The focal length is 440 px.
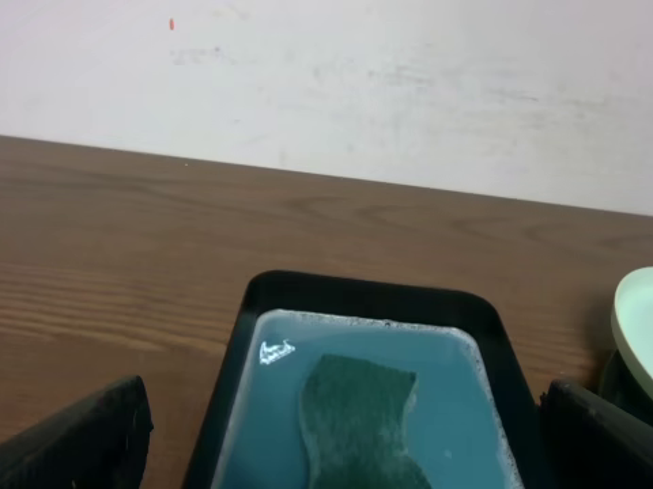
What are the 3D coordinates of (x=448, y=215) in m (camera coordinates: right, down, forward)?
(0.155, -0.037, 0.555)

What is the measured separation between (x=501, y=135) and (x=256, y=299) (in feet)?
1.342

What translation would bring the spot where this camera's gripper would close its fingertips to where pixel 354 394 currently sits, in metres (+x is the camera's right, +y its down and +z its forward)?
(0.014, 0.058, 0.174)

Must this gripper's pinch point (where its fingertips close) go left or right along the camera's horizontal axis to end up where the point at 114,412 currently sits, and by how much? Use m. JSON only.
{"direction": "left", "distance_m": 0.043}

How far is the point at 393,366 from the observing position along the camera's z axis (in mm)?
320

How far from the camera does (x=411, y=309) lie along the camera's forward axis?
13.80 inches

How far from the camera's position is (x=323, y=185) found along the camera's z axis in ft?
1.926

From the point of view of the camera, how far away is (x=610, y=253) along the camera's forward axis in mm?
520

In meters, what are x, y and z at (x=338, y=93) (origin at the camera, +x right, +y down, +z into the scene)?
(0.015, -0.190, 0.554)

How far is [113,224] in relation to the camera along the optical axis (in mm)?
448

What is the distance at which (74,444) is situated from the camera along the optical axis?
72 mm

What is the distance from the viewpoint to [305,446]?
253mm

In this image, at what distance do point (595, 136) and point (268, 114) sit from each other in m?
0.433

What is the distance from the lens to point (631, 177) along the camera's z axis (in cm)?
59.7

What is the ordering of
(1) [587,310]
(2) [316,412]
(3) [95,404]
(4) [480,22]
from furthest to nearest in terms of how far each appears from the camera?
(4) [480,22] → (1) [587,310] → (2) [316,412] → (3) [95,404]

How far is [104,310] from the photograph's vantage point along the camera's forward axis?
13.52 inches

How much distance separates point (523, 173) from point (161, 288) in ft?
1.599

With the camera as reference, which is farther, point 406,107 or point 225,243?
point 406,107

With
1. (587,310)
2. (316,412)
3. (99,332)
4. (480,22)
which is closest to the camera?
(316,412)

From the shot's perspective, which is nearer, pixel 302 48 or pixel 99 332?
pixel 99 332

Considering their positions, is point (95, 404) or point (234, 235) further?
point (234, 235)

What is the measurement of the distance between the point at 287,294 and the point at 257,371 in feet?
0.228

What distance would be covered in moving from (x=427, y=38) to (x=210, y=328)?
412mm

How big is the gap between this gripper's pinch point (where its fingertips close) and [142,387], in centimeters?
4.3

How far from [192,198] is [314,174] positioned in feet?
0.578

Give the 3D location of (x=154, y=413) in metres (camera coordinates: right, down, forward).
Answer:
(-0.105, 0.103, 0.272)

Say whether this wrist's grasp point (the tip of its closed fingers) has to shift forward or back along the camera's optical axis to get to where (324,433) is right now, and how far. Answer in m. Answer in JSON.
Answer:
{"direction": "forward", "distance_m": 0.151}
